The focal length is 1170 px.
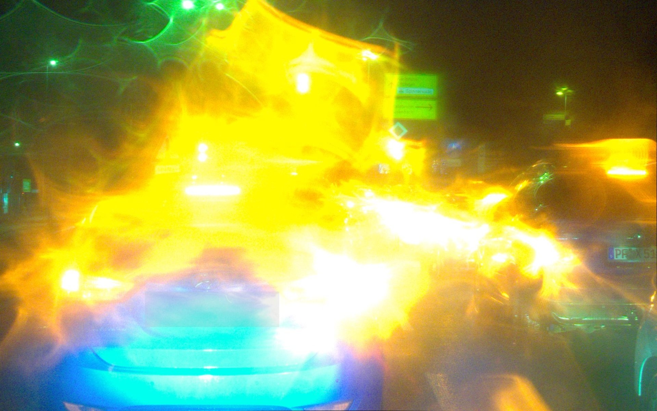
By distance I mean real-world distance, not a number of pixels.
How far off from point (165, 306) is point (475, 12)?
45021 millimetres

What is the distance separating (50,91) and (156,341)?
998 centimetres

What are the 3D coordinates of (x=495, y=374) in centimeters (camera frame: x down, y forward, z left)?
(140, 955, -138)

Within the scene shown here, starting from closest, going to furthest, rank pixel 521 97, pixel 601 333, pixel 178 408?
pixel 178 408
pixel 601 333
pixel 521 97

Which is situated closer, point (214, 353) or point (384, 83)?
point (214, 353)

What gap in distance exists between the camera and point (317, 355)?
18.5 feet

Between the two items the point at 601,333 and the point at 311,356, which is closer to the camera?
the point at 311,356

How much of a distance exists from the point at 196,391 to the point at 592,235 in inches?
201

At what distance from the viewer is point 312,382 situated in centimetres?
558

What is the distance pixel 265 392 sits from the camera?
5.54 m

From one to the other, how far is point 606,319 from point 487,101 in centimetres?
4042

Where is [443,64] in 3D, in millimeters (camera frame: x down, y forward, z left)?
(-5761, 49755, -4969)

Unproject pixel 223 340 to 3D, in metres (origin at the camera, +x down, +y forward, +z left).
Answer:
(0.66, 5.59, 0.49)

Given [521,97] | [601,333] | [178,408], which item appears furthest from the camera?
[521,97]

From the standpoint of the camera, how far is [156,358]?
558 cm

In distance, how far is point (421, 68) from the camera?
163ft

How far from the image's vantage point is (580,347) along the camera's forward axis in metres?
9.77

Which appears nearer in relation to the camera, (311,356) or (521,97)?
(311,356)

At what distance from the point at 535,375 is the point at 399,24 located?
4092cm

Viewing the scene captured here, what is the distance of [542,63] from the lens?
160 feet

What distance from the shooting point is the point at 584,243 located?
975 centimetres

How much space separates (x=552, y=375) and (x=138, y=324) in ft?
15.9

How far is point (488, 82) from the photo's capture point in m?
49.5
